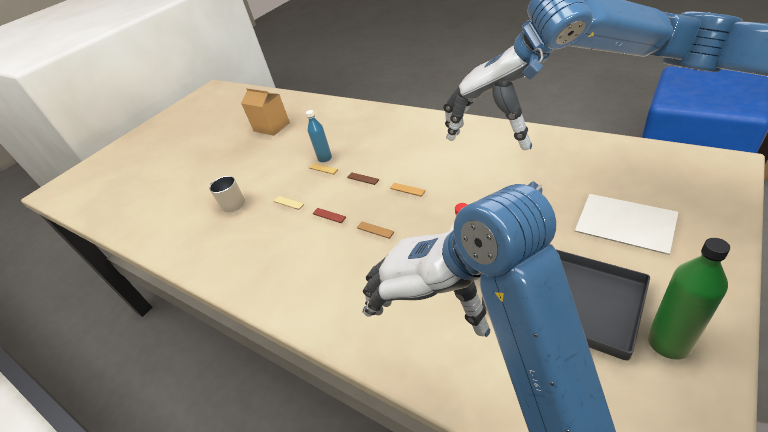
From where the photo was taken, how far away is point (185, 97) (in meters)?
2.335

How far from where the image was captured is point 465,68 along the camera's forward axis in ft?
12.707

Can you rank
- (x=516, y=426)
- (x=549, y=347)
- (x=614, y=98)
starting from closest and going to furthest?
(x=549, y=347)
(x=516, y=426)
(x=614, y=98)

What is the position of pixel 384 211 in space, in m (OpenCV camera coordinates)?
(0.002, -0.014, 1.356)

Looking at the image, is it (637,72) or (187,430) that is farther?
(637,72)

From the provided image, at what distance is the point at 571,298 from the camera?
448mm

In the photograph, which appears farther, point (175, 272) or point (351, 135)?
point (351, 135)

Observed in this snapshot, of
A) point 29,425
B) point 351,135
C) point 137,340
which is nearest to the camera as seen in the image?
point 29,425

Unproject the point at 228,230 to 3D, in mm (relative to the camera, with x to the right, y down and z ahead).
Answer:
(-517, 48, 1427)

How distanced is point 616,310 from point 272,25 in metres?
6.026

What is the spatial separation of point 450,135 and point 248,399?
1559 millimetres

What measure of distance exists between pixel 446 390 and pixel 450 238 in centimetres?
52.8

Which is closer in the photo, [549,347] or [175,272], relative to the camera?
[549,347]

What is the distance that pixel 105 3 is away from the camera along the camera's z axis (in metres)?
2.595

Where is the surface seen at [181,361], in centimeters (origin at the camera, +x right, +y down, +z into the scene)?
(-99.5, 71.5, 210.7)

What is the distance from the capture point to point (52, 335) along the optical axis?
7.843 ft

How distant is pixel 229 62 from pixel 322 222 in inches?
69.78

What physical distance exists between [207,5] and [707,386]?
2.751 meters

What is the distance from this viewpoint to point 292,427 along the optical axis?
1769mm

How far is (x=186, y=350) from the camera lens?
2.150 m

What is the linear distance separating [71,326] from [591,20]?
286.9 centimetres

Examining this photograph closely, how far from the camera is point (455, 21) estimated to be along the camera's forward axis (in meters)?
4.758

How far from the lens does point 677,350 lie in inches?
33.06
